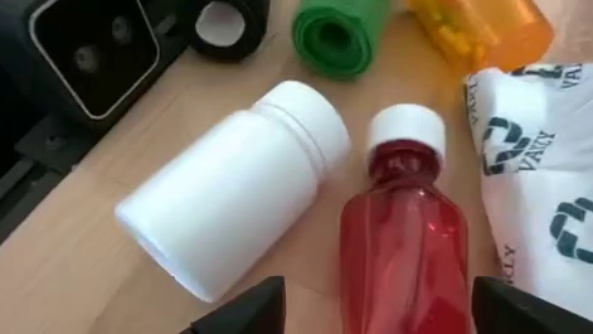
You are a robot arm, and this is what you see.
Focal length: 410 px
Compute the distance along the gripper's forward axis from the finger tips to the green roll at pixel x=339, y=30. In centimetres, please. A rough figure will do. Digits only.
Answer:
9
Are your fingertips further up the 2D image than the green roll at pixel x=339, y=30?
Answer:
no
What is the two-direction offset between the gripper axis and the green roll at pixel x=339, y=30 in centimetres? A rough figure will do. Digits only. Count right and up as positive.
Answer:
[-1, 7]
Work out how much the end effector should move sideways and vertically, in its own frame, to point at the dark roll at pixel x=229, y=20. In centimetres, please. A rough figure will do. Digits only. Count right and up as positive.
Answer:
[-5, 7]
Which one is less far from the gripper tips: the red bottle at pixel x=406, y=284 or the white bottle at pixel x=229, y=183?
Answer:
red bottle
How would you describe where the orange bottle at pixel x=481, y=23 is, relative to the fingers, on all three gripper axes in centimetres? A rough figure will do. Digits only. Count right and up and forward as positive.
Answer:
[5, 7, 9]
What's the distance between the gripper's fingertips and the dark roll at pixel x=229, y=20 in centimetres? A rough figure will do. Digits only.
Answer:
12
